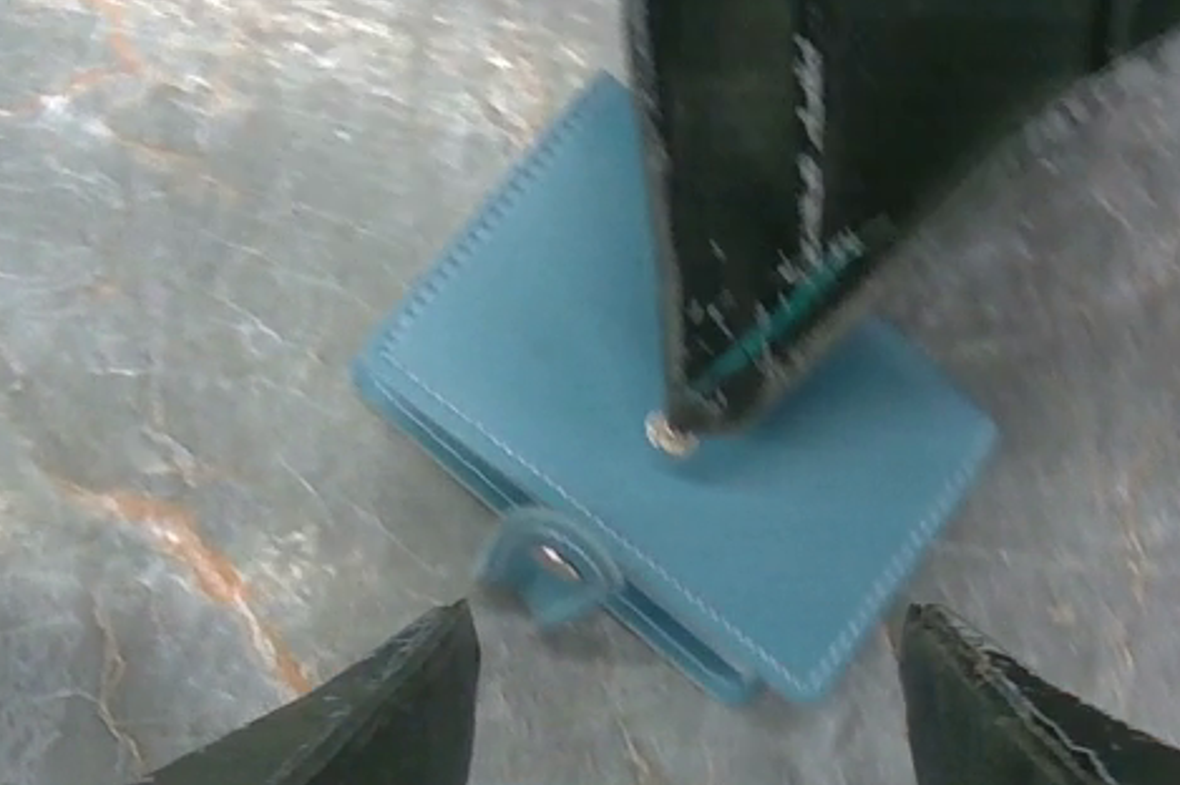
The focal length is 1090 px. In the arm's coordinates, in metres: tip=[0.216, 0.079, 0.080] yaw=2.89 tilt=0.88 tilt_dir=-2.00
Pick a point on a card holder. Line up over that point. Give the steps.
Card holder: pixel (745, 549)
Going straight down, the gripper lands at: (636, 591)
Gap right in the picture ≈ 0.020 m
Gap up in the picture ≈ 0.007 m
Picture right, in the arm's axes = (cos(yaw), sin(yaw)) = (cos(2.89), sin(2.89)) = (-0.969, 0.249)
Picture up, in the arm's axes = (-sin(yaw), cos(yaw)) = (-0.249, -0.969)
Move = gap right · picture right + gap up · picture up = 0.020 · (-0.969, 0.249) + 0.007 · (-0.249, -0.969) = (-0.021, -0.002) m
Target = tip + move = (0.216, 0.079) + (-0.021, -0.002) = (0.195, 0.077) m
Length of the move = √((-0.021)² + (-0.002)²) = 0.021 m
Lined up before the move (within 0.02 m)? 0.021 ≥ 0.02, so no
